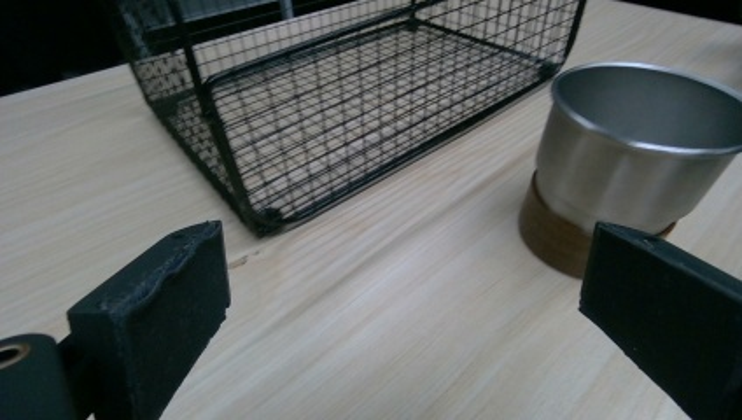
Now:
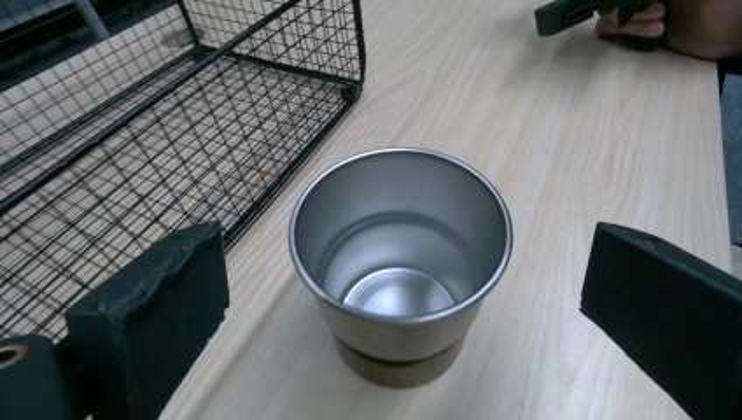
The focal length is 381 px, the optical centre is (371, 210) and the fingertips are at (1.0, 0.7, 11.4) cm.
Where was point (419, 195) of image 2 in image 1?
[639, 118]
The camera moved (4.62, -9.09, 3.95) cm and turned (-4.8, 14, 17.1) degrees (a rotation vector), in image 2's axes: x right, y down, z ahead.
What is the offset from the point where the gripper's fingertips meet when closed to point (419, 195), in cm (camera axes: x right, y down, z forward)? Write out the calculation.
Match in image 1: (639, 118)
Lens distortion: small
Corrected for the turn = (639, 118) rotated by (4.8, -14, -17.1) degrees = (487, 41)
Shift in y = 41 - 195 = -154 px
Pixels from centre = 41 - 210 = -169 px
Depth = (focal length · move down - pixels from centre · move ahead) / shift = (381 · (-9.09) - (-169) · 3.95) / (-154) = (-3463.29 - (-667.55)) / (-154) = -2795.74 / (-154) = 18.2 cm
Right of the camera = (x - centre x) · depth / focal length = (419 - 371) · 18.2 / 381 = 2.3 cm
Down from the camera = (y - centre y) · depth / focal length = (195 - 210) · 18.2 / 381 = -0.7 cm
Offset = (right, down, depth) - fingertips = (2.3, -0.7, 18.2) - (1.0, 0.7, 11.4) = (1.3, -1.4, 6.8) cm
Between the fingers? no
